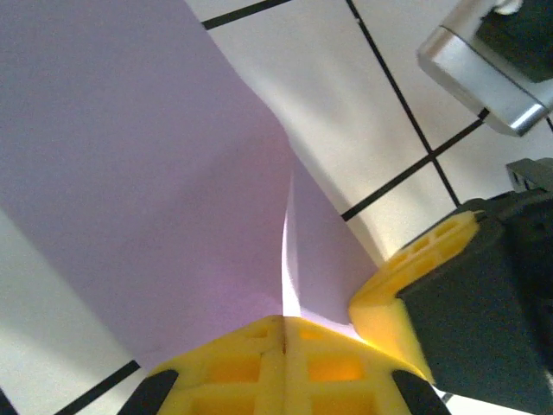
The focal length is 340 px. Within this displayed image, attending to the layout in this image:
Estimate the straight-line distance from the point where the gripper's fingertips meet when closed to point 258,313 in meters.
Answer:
0.043

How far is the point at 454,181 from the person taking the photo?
0.180 meters

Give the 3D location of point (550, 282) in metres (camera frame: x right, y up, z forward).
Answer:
(0.080, -0.021, 0.098)

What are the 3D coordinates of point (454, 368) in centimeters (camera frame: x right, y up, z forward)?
(5.8, -5.1, 10.9)

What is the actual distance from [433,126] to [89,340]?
0.598 feet

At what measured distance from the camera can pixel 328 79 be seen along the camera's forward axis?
0.523ft

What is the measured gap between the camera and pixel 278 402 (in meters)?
0.056

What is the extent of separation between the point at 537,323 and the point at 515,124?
58 mm

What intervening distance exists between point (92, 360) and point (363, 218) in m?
0.120

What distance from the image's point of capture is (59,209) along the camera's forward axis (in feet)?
0.377

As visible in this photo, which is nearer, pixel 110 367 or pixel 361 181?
pixel 110 367

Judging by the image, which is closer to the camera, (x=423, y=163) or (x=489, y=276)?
(x=489, y=276)

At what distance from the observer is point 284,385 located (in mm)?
60

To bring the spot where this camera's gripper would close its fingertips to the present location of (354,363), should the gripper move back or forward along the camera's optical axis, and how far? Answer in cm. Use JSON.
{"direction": "back", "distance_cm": 2.4}

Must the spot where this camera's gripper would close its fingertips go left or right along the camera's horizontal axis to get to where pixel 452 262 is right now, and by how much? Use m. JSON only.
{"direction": "right", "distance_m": 0.053}

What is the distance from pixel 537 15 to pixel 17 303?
168mm

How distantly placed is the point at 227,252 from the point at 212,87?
0.221 feet

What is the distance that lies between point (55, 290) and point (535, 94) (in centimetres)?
15.4

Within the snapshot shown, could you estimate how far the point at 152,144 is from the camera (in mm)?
128

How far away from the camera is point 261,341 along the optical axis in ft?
0.251

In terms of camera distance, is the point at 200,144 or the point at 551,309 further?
the point at 200,144

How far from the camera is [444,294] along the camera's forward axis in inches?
4.13

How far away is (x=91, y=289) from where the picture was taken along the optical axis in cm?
11.6

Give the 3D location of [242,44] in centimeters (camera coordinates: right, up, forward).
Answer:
(-1.4, 7.1, 14.6)

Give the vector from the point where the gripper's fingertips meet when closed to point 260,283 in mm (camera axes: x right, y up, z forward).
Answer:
(-7, 5, 43)

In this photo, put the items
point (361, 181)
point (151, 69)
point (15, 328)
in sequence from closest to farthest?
point (15, 328) → point (151, 69) → point (361, 181)

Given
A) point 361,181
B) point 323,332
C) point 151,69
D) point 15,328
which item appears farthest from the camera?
point 361,181
